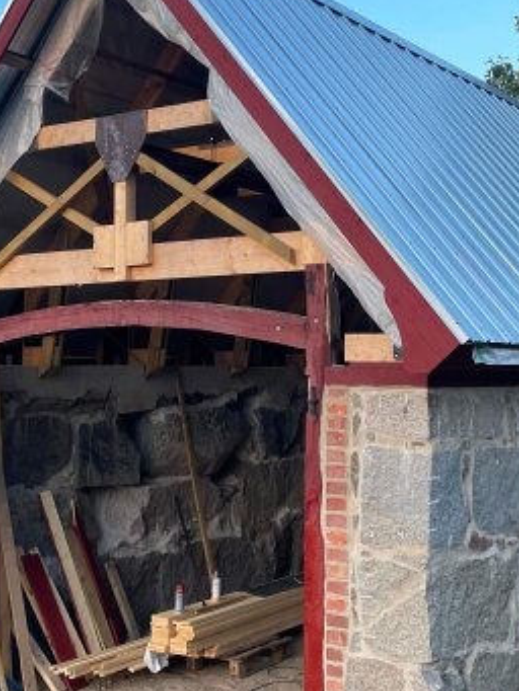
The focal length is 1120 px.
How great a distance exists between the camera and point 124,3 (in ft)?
25.3

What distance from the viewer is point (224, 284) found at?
10383mm

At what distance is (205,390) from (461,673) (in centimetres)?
550

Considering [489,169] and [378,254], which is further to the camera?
[489,169]

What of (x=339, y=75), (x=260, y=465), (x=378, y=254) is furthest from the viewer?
(x=260, y=465)

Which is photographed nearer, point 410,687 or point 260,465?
point 410,687

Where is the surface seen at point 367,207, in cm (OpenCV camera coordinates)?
(60, -76, 610)

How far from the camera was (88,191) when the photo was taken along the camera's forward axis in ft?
29.7

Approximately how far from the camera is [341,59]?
8.13 m

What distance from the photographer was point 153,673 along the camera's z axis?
9.28 m

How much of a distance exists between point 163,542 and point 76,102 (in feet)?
14.6

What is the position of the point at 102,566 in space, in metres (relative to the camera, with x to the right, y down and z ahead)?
(-1.39, 1.95, 10.05)

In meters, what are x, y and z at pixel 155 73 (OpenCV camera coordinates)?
(-0.81, -2.10, 8.57)

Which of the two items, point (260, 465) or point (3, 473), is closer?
point (3, 473)

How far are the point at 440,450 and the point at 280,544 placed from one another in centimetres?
633

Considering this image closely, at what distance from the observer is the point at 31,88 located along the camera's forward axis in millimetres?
7664

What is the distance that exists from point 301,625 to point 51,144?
493cm

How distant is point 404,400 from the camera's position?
6234mm

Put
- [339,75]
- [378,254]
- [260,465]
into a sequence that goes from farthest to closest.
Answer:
[260,465]
[339,75]
[378,254]

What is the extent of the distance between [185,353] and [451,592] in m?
5.47

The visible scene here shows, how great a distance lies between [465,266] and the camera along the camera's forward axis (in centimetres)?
657

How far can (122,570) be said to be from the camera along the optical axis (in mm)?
10304

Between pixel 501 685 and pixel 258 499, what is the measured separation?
17.9 feet
